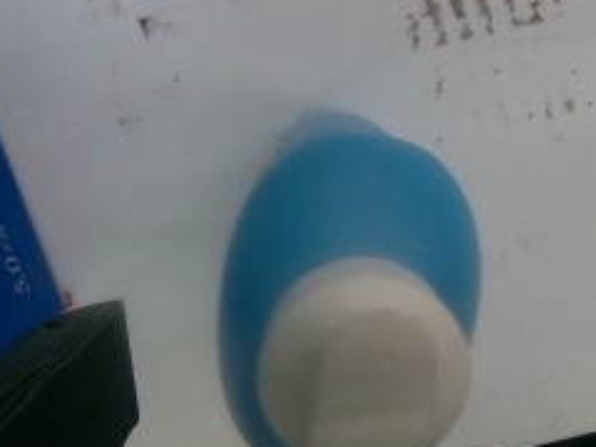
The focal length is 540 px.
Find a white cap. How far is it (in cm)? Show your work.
Location: (363, 373)
Endpoints: (259, 365), (470, 365)
Size in the image = 470 - 259 = 211 px
Physical size ≈ 3.1 cm
Depth = focal length × physical size / size in the image = 540 × 3.1 / 211 = 7.9 cm
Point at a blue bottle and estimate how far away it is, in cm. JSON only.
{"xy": [348, 296], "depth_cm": 7.5}
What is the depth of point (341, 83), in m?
0.245
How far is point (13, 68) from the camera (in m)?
0.234
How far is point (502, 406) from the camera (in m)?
0.301
